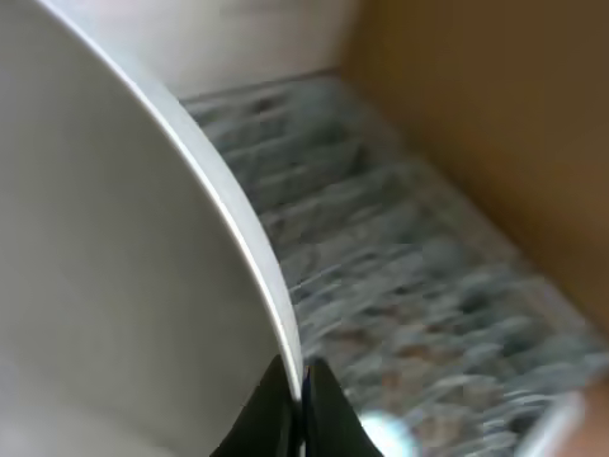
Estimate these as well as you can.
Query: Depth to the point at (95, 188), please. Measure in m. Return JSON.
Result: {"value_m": 0.107}
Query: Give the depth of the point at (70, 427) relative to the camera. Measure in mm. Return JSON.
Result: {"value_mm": 146}
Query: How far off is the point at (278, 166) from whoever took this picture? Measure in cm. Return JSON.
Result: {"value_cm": 49.9}
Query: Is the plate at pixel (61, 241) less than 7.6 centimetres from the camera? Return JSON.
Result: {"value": false}
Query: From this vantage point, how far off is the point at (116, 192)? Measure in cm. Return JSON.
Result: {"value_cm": 10.5}
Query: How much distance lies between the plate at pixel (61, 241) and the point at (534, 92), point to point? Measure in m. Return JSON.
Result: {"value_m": 0.490}
